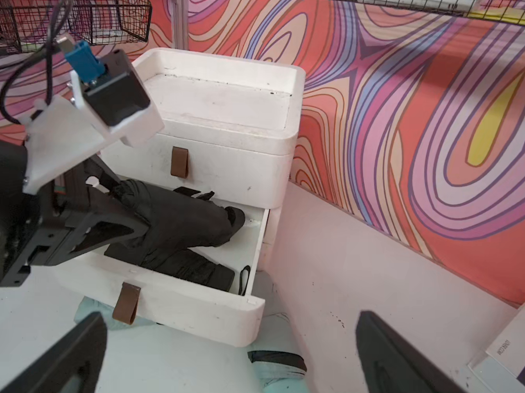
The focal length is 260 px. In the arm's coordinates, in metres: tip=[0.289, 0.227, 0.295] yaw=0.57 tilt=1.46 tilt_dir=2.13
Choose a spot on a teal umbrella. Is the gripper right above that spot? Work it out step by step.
Teal umbrella: pixel (286, 388)
Spot straight below the gripper: below the image
Error right in the image: about 0.083 m
Error up in the image: about 0.075 m
Image right, in the arm's axes = (cos(yaw), sin(yaw)) = (cos(0.57), sin(0.57)) = (0.842, 0.540)
Image up, in the arm's axes = (-sin(yaw), cos(yaw)) = (-0.540, 0.842)
Move = error right * image right + error up * image up = 0.083 * (0.842, 0.540) + 0.075 * (-0.540, 0.842) = (0.029, 0.108) m
Target = tip + move = (0.289, 0.227) + (0.029, 0.108) = (0.318, 0.335) m
Length of the move = sqrt(0.029^2 + 0.108^2) = 0.112 m
Lined up (within 0.02 m)? 0.112 >= 0.02, so no
